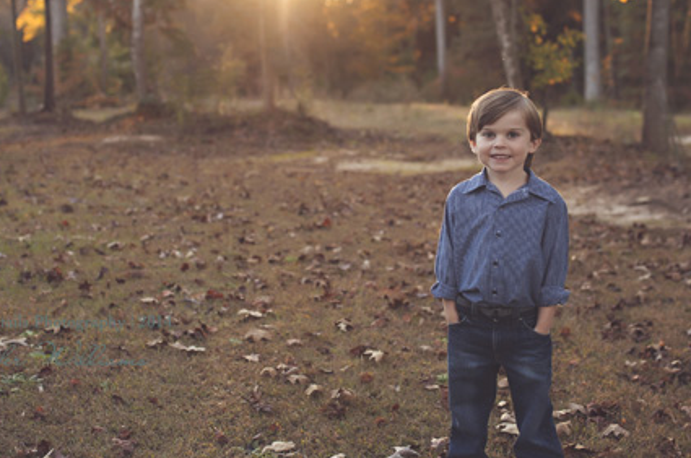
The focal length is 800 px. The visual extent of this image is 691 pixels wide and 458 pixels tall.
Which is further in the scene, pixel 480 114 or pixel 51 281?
pixel 51 281

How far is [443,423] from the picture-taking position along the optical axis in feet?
15.7

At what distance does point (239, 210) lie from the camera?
1101cm

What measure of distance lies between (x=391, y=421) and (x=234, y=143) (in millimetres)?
15165

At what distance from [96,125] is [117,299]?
17.6 m

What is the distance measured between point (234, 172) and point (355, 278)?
23.9 feet

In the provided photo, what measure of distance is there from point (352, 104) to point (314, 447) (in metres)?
29.1

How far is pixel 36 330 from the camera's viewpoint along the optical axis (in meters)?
5.87

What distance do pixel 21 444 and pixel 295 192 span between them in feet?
27.9

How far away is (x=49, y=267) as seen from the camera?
751cm

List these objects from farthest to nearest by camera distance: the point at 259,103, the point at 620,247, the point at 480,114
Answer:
the point at 259,103
the point at 620,247
the point at 480,114

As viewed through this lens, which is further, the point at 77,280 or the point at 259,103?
the point at 259,103

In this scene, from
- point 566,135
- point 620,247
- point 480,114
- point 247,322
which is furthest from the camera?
point 566,135

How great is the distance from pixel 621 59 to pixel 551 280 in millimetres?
37203

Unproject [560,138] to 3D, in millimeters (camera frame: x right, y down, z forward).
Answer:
(5044, -2141, 18932)

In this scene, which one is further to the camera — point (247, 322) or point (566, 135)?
point (566, 135)

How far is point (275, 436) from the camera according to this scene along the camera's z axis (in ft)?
15.0

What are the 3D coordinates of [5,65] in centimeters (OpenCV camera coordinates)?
(-2581, -1238, 5886)

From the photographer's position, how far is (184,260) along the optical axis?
8074 millimetres

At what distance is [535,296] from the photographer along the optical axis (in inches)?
139

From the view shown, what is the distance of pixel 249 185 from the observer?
43.0 feet

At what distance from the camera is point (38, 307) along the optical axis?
636 centimetres

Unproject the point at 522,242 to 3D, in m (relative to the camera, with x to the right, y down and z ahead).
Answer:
(0.76, 0.06, 3.49)
